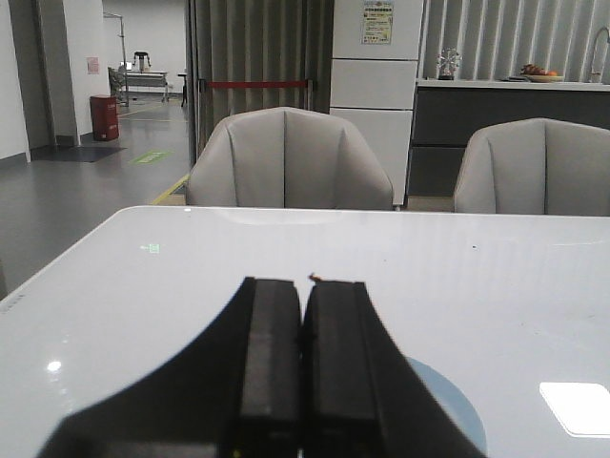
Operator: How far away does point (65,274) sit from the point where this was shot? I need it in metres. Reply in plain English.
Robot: The distance from the camera to point (65,274) is 0.617 metres.
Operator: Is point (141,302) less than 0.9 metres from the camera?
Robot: yes
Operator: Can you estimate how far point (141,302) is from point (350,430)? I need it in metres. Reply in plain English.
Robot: The actual distance between point (350,430) and point (141,302) is close to 0.522 metres.
